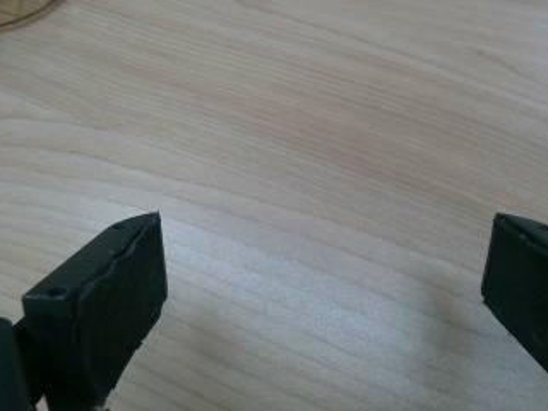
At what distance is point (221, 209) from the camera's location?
5.21 inches

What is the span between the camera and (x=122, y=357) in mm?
72

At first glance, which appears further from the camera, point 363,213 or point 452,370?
point 363,213

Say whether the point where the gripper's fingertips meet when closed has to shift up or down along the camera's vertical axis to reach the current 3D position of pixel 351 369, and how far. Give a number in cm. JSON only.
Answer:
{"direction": "down", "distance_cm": 4.0}

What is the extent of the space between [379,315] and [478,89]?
101 millimetres

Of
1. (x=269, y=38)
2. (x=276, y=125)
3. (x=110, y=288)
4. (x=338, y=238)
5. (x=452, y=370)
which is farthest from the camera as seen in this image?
(x=269, y=38)

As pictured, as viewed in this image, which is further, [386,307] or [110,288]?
[386,307]

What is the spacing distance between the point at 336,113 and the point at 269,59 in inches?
1.68

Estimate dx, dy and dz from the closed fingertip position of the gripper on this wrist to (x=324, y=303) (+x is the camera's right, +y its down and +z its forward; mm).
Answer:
(1, 24, 2)

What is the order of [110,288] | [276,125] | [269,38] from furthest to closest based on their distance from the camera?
[269,38] → [276,125] → [110,288]

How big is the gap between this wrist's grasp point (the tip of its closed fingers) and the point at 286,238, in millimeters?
17

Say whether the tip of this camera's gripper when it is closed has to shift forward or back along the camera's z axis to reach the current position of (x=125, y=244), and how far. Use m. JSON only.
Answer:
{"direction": "back", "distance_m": 0.036}

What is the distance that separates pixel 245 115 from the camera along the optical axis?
15.1 centimetres

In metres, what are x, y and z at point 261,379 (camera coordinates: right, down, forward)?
(-0.004, 0.050, 0.106)

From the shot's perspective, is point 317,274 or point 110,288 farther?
point 317,274

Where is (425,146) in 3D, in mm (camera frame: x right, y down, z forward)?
(56, -22, 136)

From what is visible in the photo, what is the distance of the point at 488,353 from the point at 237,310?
7.4cm

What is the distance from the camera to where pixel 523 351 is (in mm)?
102

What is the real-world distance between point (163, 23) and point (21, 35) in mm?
71

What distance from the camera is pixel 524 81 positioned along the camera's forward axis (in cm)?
14.4

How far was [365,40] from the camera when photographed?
16.4 centimetres

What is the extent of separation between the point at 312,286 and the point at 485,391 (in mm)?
55

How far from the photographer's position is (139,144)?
149 millimetres

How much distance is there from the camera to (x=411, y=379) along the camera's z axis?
10.2 centimetres

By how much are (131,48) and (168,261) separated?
0.358 ft

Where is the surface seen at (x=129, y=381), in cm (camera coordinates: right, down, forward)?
(-4.2, 5.1, 11.0)

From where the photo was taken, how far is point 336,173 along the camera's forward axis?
0.134 meters
